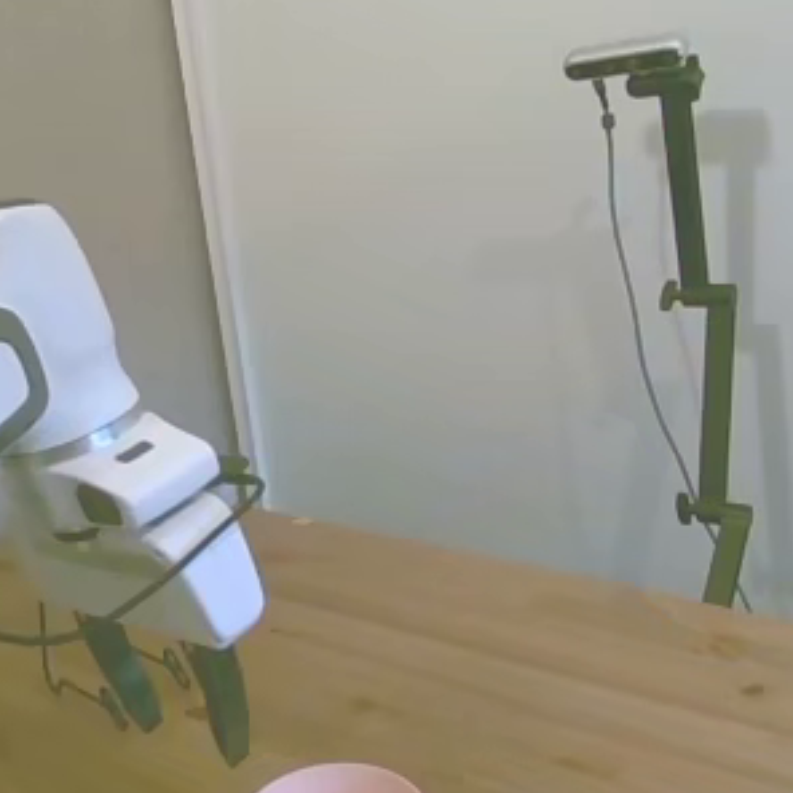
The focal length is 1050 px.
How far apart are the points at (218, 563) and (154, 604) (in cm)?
5.9
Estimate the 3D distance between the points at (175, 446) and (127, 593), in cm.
9.9
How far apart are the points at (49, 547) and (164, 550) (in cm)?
14.4
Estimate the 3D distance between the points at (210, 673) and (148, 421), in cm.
14.7
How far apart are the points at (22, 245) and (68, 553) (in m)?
0.200
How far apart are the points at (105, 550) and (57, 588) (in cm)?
8.0
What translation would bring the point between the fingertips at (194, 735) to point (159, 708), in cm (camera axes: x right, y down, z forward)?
-2.6, -0.7, 3.1
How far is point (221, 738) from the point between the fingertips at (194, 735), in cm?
5.3
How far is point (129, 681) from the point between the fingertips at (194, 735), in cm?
5.4
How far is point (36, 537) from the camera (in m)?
0.663
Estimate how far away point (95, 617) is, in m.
0.663
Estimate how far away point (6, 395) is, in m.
0.515
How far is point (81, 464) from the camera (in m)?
0.562
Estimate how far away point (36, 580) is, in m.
0.683
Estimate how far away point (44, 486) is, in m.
0.570
